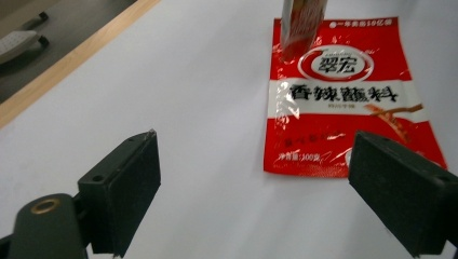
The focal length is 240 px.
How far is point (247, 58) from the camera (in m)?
0.318
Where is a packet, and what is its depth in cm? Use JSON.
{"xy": [342, 91], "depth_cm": 25.9}
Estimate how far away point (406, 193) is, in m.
0.069
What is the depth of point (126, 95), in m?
0.317
